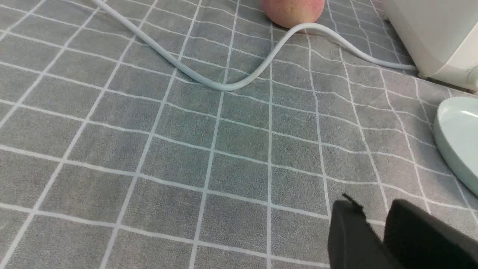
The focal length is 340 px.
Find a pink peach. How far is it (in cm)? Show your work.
Location: (289, 12)
Edge pixels: (265, 14), (320, 14)
Span in the image = 320 - 265 = 55 px
Actual span: about 6.5 cm
Depth = focal length * actual span / span in the image = 340 * 6.5 / 55 = 40.2 cm
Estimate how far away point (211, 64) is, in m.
0.322
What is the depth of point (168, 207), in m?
0.206
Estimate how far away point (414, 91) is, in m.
0.398
